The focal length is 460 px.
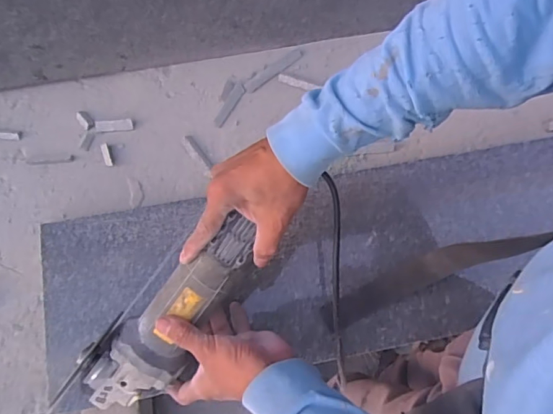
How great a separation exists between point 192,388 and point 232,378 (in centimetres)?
7.2

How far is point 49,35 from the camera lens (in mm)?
559

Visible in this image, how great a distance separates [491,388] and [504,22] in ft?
0.783

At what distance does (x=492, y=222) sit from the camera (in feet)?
1.878

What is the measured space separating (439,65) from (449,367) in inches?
13.03

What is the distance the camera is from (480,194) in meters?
0.582

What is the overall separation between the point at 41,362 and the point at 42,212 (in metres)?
0.188

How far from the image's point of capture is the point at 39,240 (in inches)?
22.85

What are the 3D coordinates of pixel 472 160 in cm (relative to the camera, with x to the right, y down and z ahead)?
(25.5, -6.0, 59.5)

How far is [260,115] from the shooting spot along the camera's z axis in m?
0.636

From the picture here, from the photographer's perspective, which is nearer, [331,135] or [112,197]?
[331,135]

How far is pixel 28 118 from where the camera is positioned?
25.13 inches

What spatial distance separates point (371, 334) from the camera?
1.732 feet

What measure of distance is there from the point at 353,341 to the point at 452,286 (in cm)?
13.8

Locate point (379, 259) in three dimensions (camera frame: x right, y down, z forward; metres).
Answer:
(0.125, 0.063, 0.552)

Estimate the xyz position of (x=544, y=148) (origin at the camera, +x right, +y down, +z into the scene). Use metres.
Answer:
(0.351, -0.077, 0.599)

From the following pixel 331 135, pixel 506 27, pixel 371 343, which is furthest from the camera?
pixel 371 343

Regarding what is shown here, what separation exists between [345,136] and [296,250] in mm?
210

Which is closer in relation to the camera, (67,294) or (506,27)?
(506,27)

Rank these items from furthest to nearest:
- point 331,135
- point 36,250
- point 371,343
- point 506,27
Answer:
point 36,250
point 371,343
point 331,135
point 506,27

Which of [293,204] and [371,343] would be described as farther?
[371,343]

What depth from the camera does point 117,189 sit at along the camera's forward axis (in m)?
0.601

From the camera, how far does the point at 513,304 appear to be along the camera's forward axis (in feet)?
0.885
